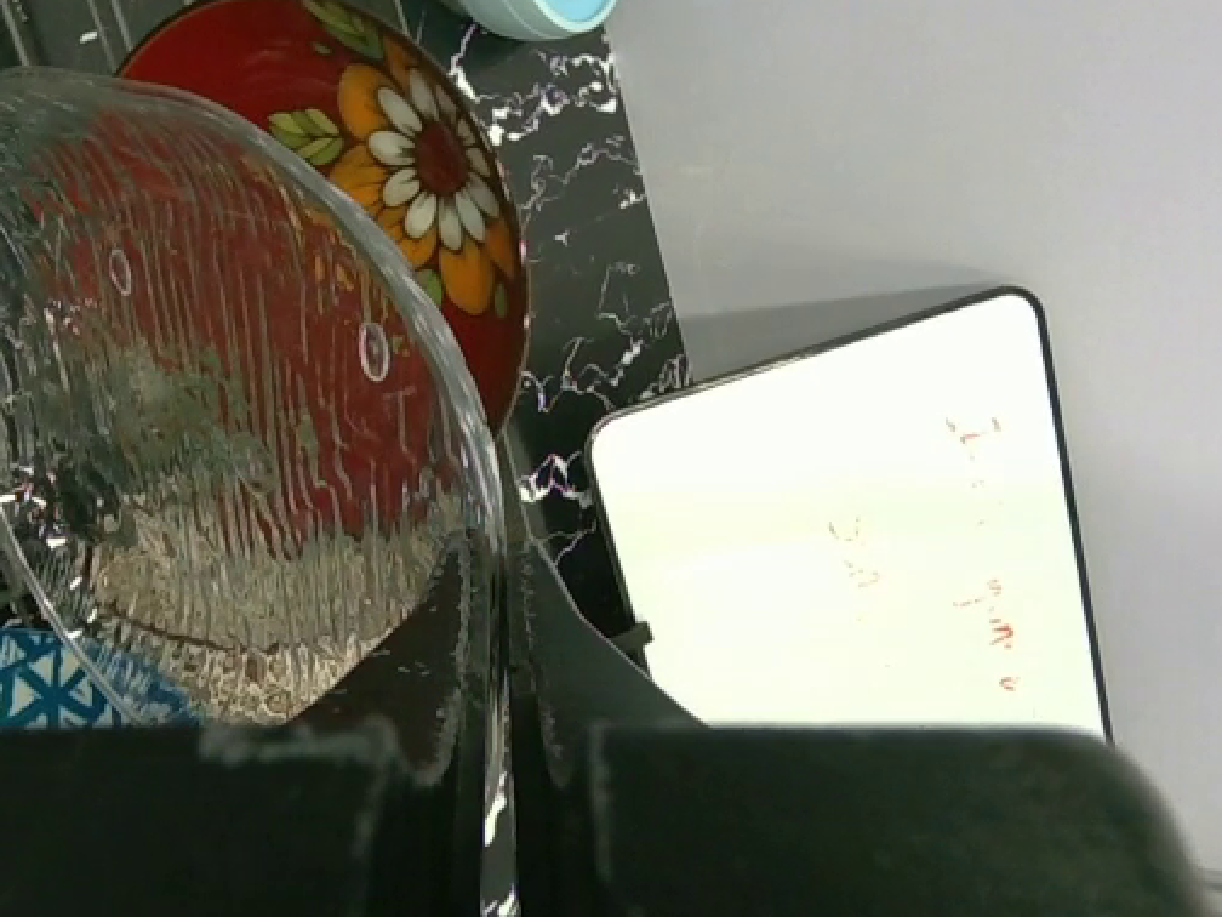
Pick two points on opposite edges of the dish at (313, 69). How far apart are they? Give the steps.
True size ≈ 11.8 cm
Edges: (208, 0), (528, 308)
Size in the image = √((528 − 208)² + (308 − 0)²) = 444 px
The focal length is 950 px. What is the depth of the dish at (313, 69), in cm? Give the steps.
Depth = focal length × true size / size in the image = 950 × 11.8 / 444 = 25.2 cm
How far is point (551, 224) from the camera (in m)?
0.574
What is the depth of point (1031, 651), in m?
0.613
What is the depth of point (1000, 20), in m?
0.539
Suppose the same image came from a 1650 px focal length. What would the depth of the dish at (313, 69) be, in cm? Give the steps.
Depth = focal length × true size / size in the image = 1650 × 11.8 / 444 = 43.9 cm
